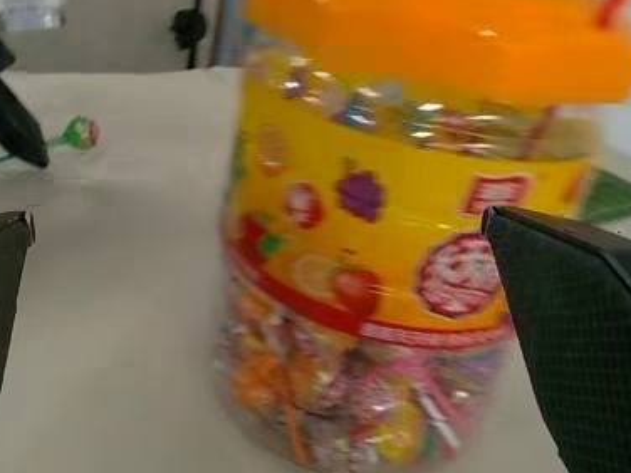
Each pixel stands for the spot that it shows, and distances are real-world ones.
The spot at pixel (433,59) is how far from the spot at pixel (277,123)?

about 2.4 inches

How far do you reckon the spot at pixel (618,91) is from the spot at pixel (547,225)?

about 6.5 inches

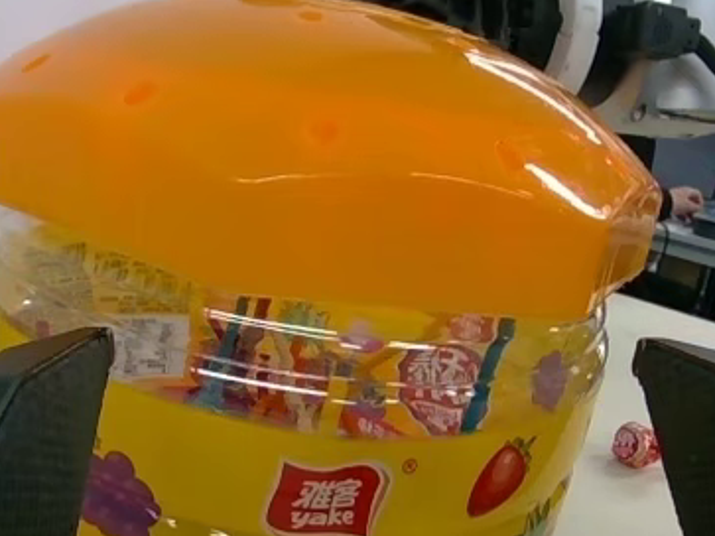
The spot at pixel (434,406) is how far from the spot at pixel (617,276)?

about 1.5 inches

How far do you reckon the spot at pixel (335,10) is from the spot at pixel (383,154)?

about 1.5 inches

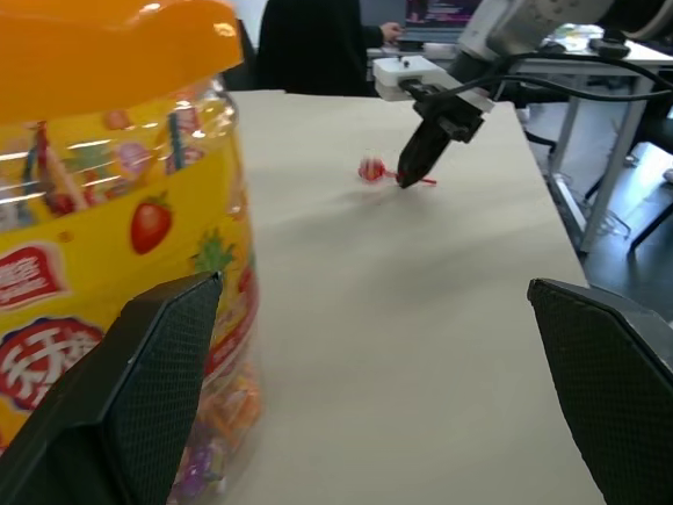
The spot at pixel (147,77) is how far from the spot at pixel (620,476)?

about 4.6 inches

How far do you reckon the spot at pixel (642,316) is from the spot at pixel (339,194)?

about 16.1 inches

